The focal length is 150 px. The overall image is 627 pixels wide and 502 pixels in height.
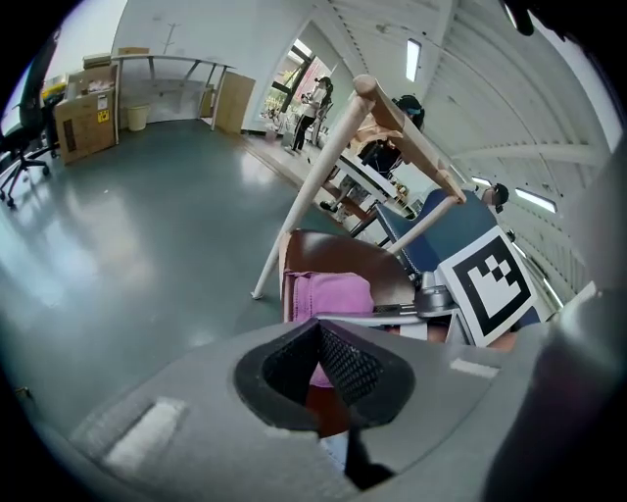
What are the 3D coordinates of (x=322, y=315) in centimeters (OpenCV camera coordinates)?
(0.8, 6.6, 14.1)

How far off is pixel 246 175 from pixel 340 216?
1054 millimetres

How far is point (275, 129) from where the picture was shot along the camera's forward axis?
2319 millimetres

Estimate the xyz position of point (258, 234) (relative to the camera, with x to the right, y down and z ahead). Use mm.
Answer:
(-294, -77, 733)

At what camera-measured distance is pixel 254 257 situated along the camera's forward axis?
2.125 ft

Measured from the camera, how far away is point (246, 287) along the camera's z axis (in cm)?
55.1

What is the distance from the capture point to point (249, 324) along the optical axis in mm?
477

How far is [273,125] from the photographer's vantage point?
236.7cm

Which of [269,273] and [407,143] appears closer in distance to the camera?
[407,143]

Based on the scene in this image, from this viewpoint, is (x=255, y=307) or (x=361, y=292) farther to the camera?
(x=255, y=307)

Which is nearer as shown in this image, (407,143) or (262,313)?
(407,143)

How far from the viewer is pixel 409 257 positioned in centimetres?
48.8

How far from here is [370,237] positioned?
135.8 cm

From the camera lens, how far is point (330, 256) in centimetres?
28.2

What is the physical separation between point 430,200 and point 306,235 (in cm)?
83.7

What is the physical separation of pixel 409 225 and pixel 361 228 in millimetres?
288

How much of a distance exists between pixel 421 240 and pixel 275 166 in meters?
1.70

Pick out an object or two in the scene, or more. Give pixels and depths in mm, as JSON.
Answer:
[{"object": "cloth", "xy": [328, 293], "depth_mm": 161}, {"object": "seat", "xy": [337, 254], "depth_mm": 294}]
